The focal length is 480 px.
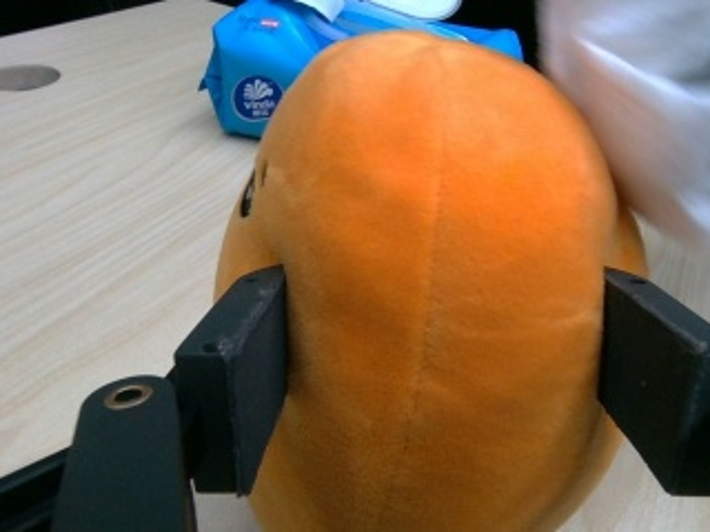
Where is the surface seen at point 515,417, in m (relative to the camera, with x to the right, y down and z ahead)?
(0.026, 0.025, 0.076)

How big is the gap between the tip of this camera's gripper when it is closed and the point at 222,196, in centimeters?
19.6

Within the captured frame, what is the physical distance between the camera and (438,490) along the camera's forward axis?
0.077 meters

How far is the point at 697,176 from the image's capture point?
89 mm

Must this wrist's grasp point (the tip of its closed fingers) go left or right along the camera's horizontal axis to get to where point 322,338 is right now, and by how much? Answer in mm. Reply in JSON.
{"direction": "left", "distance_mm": 19}

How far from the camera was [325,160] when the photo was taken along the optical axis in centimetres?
8.1

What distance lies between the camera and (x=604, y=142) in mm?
87

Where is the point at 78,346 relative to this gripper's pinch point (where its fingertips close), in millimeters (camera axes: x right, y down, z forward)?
(-122, 37, 92)

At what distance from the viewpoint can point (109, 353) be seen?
198mm

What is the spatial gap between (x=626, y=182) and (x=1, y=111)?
386mm

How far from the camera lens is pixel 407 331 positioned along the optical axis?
0.074m

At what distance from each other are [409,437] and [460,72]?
6.1cm

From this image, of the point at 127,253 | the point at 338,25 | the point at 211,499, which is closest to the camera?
the point at 211,499

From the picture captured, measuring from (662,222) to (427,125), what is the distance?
5.1 centimetres

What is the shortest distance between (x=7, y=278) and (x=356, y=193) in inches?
8.38

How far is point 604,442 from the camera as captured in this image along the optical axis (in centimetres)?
8.8

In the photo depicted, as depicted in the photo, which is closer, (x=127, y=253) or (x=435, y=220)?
(x=435, y=220)

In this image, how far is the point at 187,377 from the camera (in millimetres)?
65

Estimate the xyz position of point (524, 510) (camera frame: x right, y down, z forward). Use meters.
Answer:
(0.029, 0.042, 0.080)

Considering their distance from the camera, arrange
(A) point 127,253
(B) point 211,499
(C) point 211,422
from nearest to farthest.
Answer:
1. (C) point 211,422
2. (B) point 211,499
3. (A) point 127,253

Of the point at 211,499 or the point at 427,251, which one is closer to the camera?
the point at 427,251

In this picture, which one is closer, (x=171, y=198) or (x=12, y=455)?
(x=12, y=455)

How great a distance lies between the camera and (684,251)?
0.264 m

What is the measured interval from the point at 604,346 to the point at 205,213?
8.91 inches

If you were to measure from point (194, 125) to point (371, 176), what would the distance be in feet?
0.970

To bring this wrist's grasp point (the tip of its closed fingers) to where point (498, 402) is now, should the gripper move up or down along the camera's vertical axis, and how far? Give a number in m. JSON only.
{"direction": "down", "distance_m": 0.026}

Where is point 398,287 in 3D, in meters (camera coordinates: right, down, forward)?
(0.007, 0.003, 0.075)
